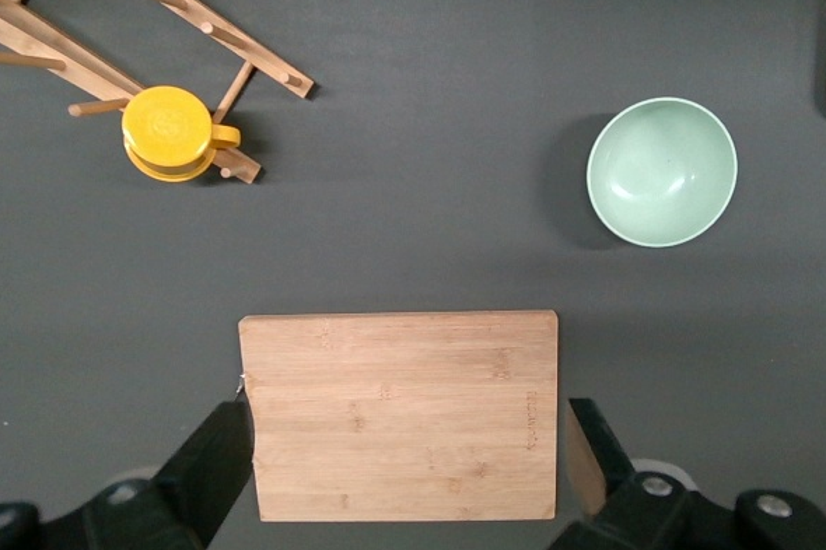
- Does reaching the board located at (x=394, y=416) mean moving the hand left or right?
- Should be left.
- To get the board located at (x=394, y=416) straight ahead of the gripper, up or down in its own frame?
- It's down.
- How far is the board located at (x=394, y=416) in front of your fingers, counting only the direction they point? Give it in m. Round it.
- The board located at (x=394, y=416): 0.40 metres.
